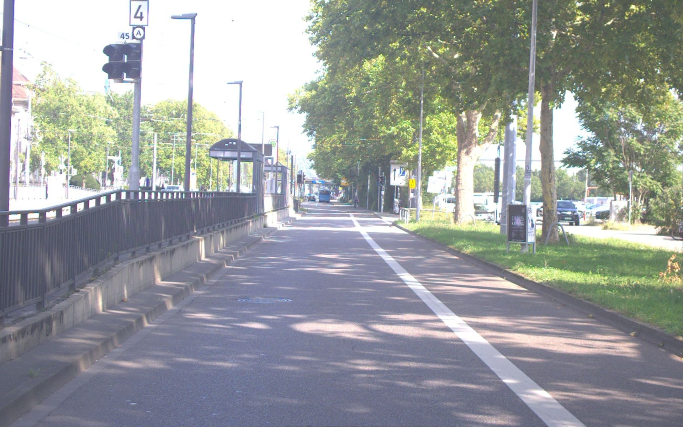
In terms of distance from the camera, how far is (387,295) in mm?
18290

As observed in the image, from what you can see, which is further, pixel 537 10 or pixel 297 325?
pixel 537 10

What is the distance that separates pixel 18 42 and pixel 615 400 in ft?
19.2

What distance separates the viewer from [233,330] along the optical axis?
44.6 ft

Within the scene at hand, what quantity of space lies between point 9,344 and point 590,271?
561 inches

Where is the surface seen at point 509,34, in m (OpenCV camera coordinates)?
(4.48, -4.57, 32.06)

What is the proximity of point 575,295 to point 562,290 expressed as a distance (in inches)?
44.3

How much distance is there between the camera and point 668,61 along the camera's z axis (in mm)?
38367

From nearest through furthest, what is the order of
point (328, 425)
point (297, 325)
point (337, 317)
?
point (328, 425)
point (297, 325)
point (337, 317)

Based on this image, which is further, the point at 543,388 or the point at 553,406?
the point at 543,388

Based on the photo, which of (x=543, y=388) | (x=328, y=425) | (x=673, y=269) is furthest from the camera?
(x=673, y=269)

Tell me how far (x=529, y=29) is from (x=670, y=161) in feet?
153

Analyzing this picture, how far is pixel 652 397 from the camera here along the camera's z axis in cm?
924

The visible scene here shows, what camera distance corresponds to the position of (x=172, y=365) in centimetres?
1068

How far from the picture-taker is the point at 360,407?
8.63 metres

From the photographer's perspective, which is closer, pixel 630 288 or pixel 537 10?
pixel 630 288

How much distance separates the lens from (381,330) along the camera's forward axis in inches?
541

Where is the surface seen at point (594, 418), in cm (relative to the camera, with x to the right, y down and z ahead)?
(177, 144, 841)

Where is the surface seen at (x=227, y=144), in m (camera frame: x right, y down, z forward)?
(-4.32, -2.47, 47.02)

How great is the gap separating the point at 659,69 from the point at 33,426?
33.3 m

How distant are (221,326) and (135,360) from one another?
3.01 meters

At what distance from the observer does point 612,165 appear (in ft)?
253

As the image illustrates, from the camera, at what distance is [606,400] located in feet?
29.6
